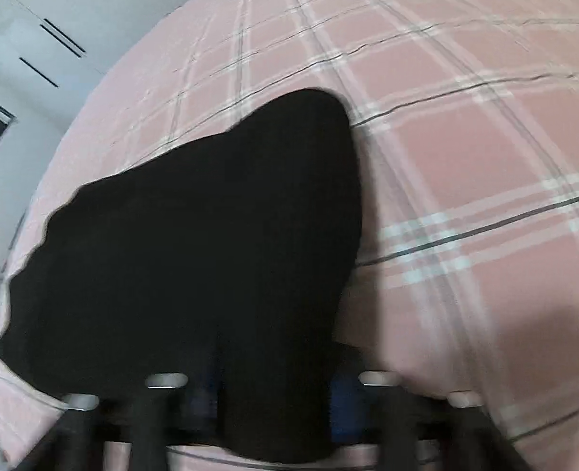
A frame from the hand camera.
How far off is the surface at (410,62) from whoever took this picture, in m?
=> 0.151
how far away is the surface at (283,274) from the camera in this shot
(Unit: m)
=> 0.104
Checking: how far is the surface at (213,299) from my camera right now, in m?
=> 0.115
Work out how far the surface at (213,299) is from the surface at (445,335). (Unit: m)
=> 0.089
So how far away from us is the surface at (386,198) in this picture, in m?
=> 0.118
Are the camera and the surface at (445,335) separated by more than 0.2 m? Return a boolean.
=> false
